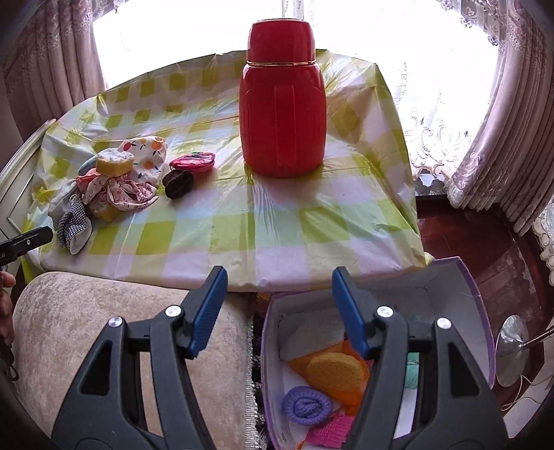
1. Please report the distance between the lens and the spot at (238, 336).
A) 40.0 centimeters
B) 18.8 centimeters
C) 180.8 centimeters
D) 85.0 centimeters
B
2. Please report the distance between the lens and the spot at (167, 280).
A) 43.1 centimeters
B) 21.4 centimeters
B
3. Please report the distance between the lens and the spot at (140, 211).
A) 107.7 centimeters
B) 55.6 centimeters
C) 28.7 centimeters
C
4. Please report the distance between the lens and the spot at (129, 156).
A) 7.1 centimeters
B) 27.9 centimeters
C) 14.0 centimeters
B
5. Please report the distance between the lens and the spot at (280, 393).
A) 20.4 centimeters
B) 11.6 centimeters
A
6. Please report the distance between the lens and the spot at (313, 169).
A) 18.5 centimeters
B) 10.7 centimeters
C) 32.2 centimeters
C
